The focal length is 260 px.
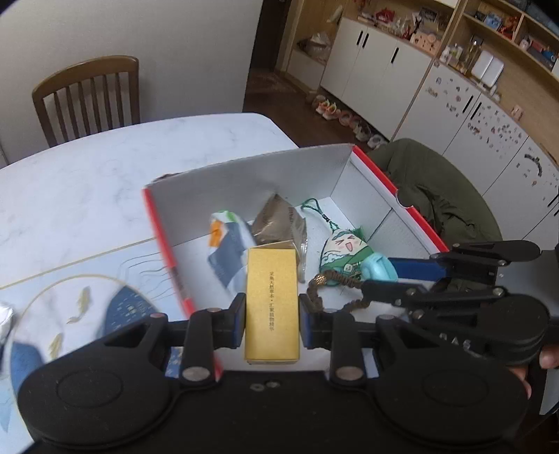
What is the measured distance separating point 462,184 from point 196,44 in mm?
1123

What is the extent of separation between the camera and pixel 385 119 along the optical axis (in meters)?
1.768

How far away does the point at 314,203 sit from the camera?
401 mm

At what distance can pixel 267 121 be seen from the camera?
525 millimetres

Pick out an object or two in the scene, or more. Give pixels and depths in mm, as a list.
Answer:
- white desk (80, 182): 334 mm
- blue-white packet (227, 244): 268 mm
- brown pouch (280, 225): 297 mm
- green charm (344, 251): 306 mm
- red-edged box (164, 241): 194 mm
- yellow carton (271, 304): 141 mm

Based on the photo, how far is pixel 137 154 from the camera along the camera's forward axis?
39.3cm

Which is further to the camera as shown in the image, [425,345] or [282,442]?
[425,345]

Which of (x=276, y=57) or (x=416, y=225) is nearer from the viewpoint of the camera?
(x=416, y=225)

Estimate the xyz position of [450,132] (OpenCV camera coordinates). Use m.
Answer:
(1.166, -0.706, 1.332)

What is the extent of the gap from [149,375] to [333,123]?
241.4 centimetres

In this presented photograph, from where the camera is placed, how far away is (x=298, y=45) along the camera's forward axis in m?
2.260

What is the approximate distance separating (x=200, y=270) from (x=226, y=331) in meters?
0.206

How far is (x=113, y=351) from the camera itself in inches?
2.40

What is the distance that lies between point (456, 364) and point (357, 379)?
0.030m

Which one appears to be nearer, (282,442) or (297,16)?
(282,442)

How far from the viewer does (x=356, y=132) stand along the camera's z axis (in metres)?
2.039

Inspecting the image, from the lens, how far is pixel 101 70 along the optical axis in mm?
647

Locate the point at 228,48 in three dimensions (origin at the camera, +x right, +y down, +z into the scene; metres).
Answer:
(-0.208, -0.864, 0.942)
